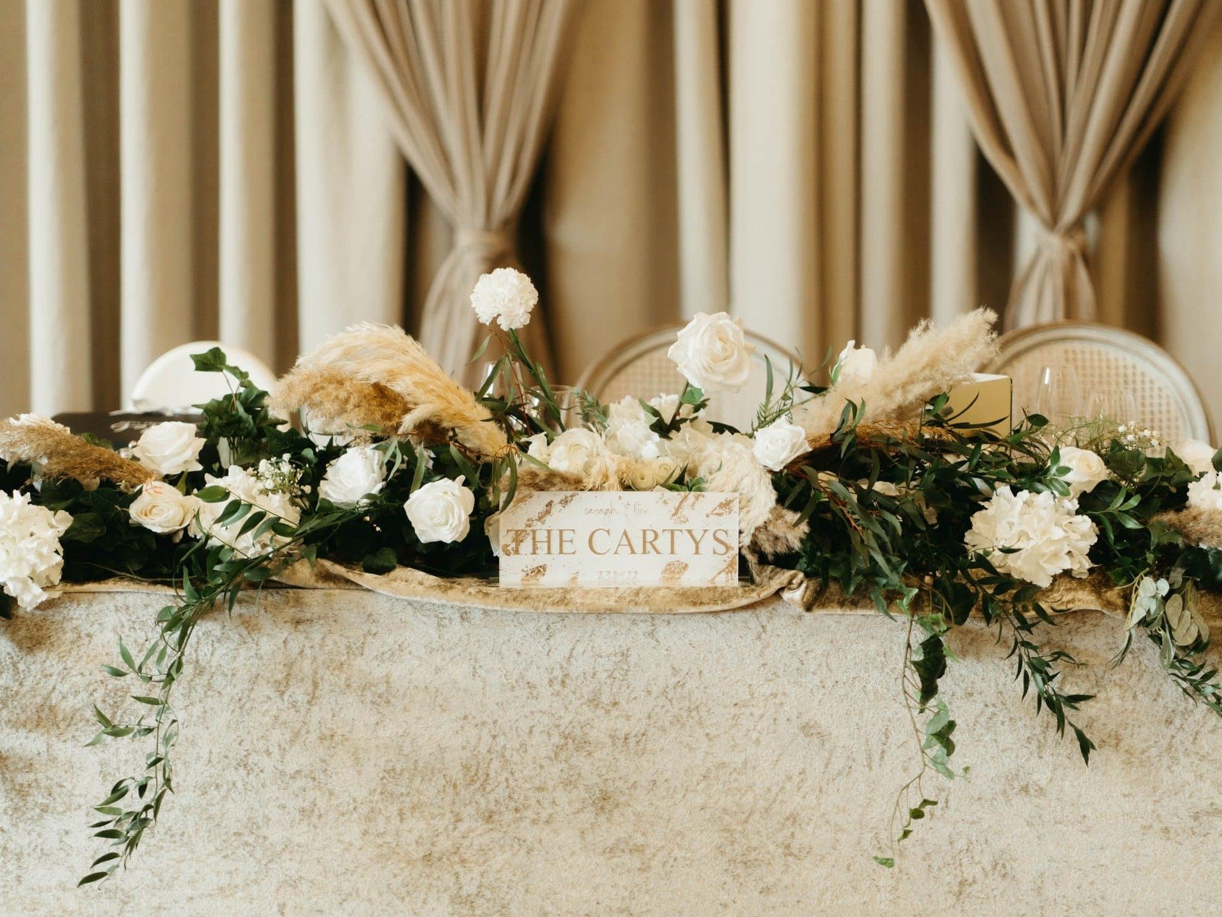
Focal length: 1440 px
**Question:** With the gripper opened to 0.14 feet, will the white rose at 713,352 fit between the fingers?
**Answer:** no

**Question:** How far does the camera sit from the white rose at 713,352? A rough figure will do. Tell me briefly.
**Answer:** Around 6 feet.

